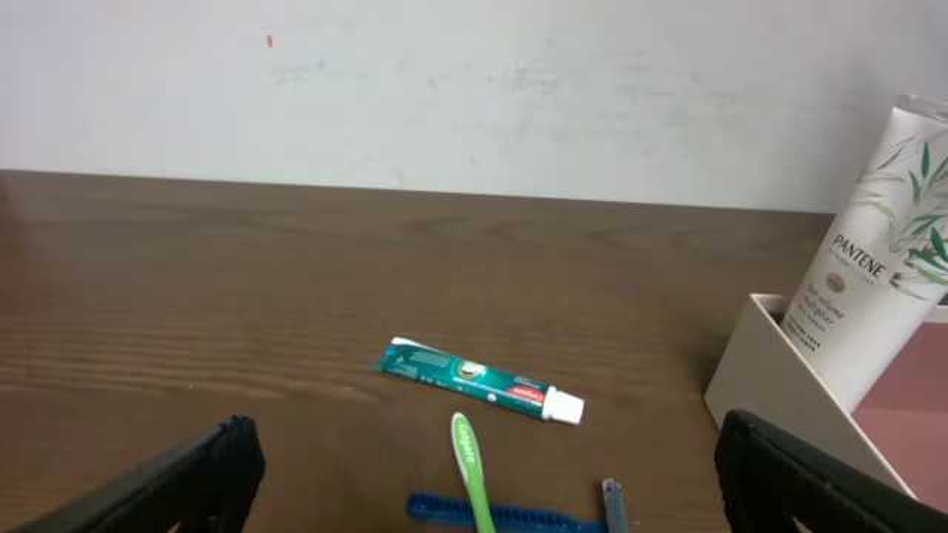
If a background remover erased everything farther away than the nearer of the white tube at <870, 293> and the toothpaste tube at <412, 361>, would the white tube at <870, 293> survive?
Yes.

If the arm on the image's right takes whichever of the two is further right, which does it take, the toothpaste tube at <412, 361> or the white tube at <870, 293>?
The white tube.

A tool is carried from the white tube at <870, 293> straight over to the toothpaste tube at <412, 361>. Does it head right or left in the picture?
Left.

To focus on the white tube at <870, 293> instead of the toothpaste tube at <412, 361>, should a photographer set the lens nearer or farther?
Nearer.

